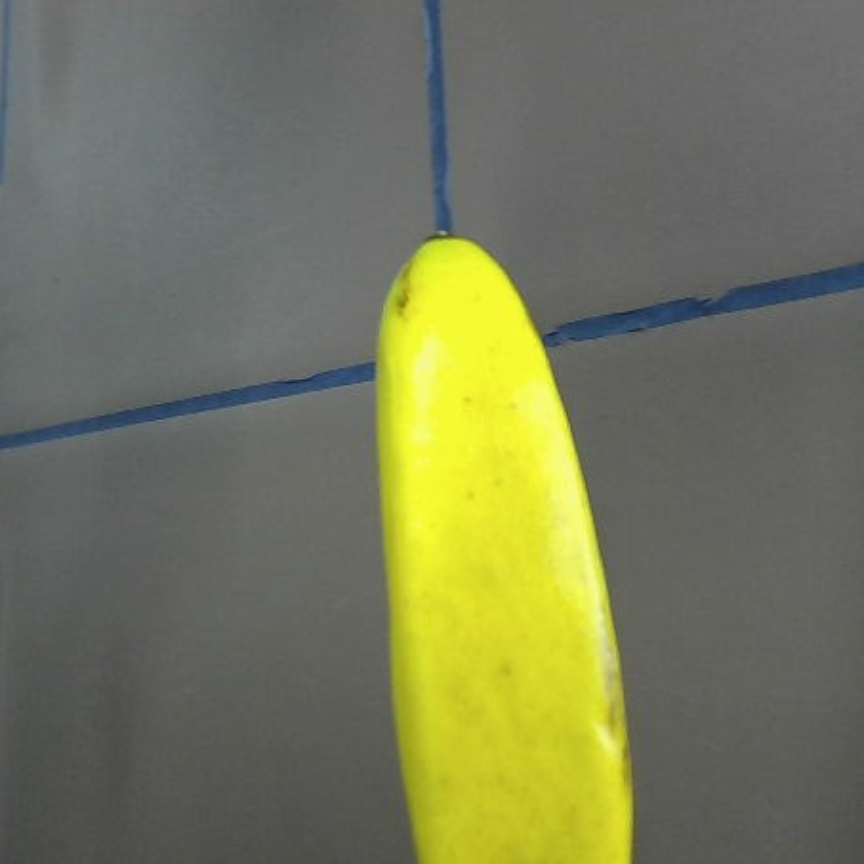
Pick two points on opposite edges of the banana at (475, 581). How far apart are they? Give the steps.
True size: about 3.3 cm
Opposite edges: (389, 591), (601, 567)
Size in pixels = sqrt((601 - 389)^2 + (591 - 567)^2) = 213 px
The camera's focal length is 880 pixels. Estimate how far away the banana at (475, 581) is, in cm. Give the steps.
Depth = focal length * true size / size in pixels = 880 * 3.3 / 213 = 13.6 cm
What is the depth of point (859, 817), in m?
0.328
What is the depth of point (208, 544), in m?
0.519
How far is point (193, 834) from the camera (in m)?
0.498
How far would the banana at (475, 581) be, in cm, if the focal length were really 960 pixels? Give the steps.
Depth = focal length * true size / size in pixels = 960 * 3.3 / 213 = 14.9 cm
